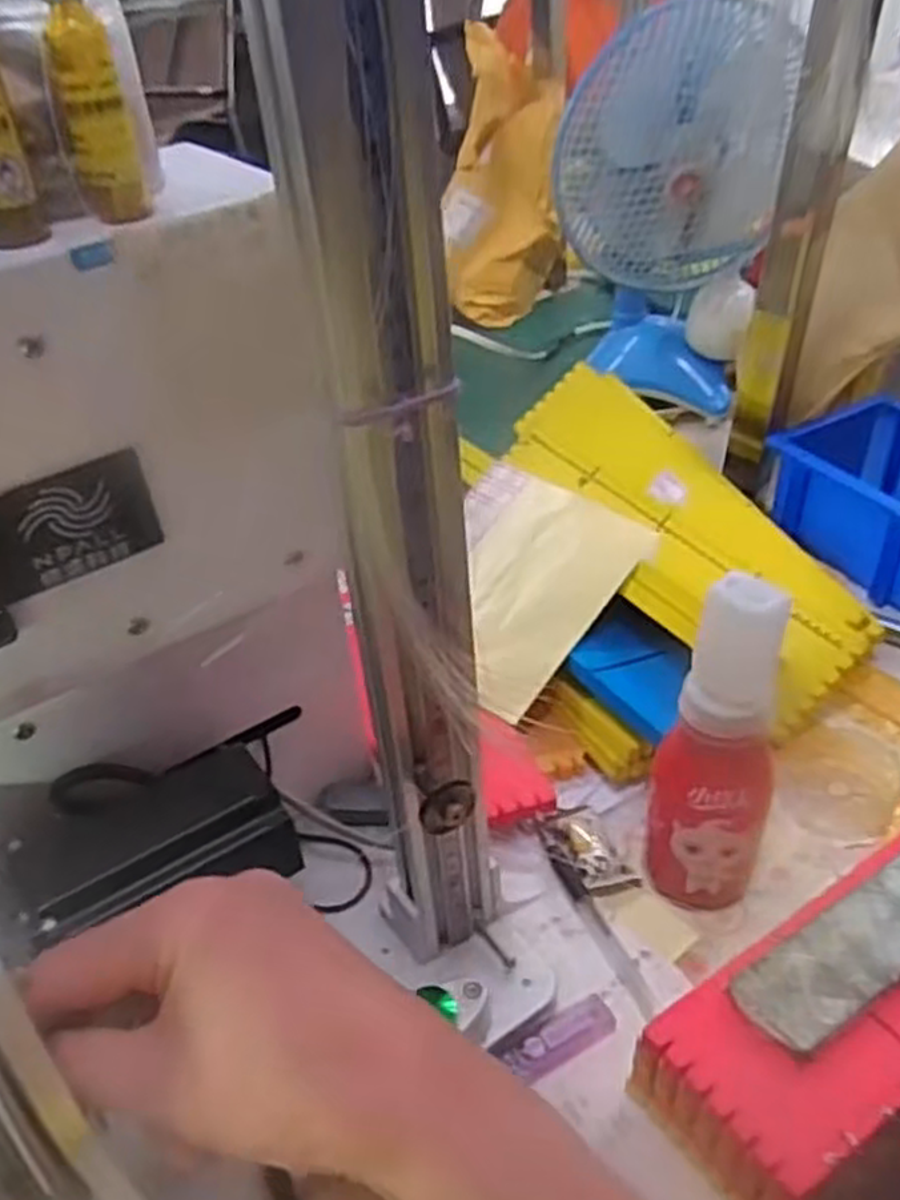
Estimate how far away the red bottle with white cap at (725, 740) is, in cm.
45.0
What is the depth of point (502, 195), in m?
1.046
